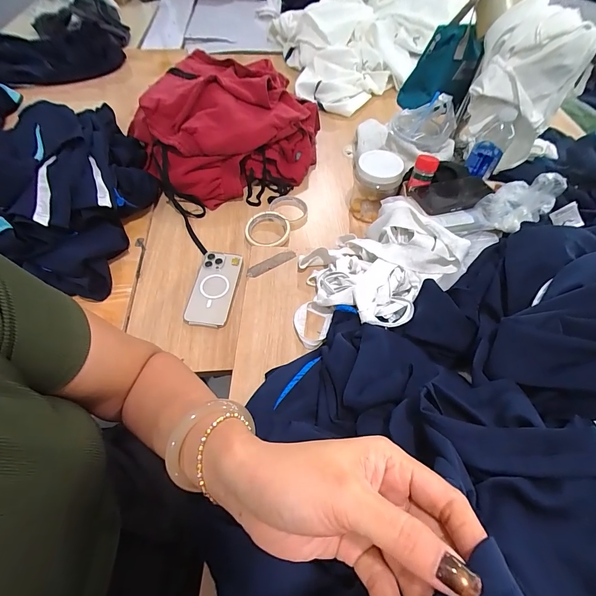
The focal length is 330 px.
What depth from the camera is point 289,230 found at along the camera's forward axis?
710 mm

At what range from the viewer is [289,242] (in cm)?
73.2

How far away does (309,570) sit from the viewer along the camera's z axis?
0.305m

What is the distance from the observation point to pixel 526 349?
14.12 inches

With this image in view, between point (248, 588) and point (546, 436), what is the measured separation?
302 mm

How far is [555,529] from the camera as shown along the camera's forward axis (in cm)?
24.0

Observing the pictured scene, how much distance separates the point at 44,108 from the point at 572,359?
1150 millimetres

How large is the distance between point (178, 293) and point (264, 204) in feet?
1.023

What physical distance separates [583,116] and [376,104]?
25.96 inches

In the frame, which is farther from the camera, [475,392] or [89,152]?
[89,152]

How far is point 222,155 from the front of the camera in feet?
2.364

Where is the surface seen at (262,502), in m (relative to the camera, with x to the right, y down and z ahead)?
(-0.019, 0.107, 0.175)

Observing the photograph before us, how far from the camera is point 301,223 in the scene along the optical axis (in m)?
0.739

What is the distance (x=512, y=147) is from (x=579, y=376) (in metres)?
0.618

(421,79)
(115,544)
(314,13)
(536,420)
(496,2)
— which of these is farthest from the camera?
(314,13)

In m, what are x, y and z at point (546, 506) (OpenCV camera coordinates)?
(0.187, 0.156, 0.251)

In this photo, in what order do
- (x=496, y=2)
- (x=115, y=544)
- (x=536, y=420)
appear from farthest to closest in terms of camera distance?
(x=496, y=2) > (x=115, y=544) > (x=536, y=420)

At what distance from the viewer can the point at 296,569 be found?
0.309 m

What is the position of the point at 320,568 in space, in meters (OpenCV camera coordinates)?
(0.020, 0.244, 0.302)

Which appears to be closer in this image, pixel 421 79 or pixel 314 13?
pixel 421 79

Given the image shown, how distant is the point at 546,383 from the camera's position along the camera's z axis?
336 millimetres

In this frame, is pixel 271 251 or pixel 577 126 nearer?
pixel 271 251

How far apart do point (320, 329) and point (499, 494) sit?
32.7 centimetres
